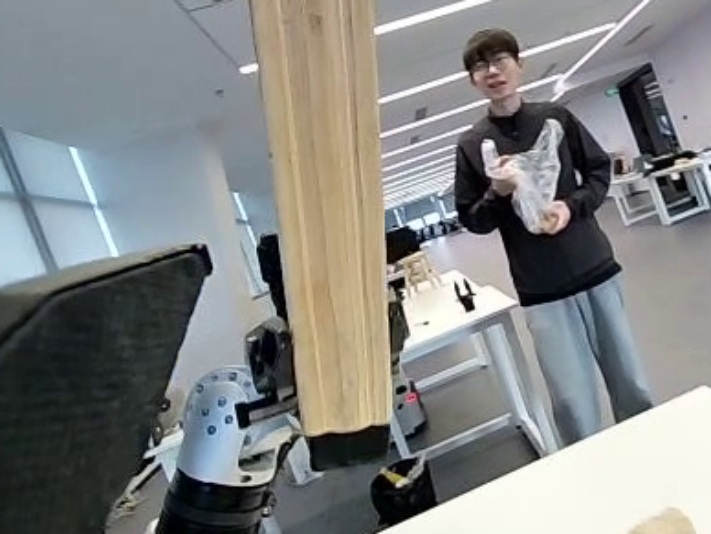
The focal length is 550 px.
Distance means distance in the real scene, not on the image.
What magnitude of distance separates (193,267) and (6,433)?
4.0cm

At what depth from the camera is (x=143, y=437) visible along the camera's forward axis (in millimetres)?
88

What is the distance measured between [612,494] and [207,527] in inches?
21.08

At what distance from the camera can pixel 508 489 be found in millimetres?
821

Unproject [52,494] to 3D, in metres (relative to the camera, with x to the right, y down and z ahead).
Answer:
(-0.033, 0.025, 0.071)

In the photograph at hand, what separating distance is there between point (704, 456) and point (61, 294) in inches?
31.65

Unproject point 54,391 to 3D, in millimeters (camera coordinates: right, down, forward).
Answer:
(-33, 14, 72)

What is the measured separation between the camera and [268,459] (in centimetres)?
37.1

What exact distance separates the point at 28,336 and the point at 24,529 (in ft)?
0.065

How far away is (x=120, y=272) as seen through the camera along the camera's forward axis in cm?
8.3

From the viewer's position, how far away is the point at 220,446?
14.02 inches

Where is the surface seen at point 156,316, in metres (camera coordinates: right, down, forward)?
(-0.029, 0.007, 0.091)

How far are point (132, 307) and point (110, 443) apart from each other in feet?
0.058

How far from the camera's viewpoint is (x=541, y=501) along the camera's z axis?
2.461ft

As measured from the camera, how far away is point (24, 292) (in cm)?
7.3

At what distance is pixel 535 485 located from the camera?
0.796m

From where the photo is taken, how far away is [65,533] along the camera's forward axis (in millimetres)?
73
